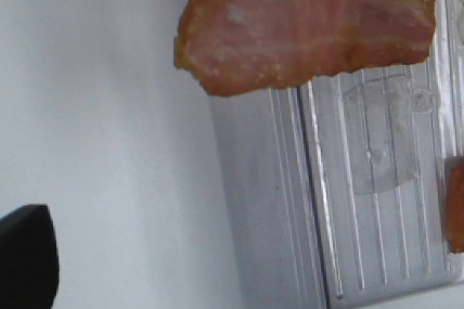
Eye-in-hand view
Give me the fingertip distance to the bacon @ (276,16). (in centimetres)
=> 7.2 cm
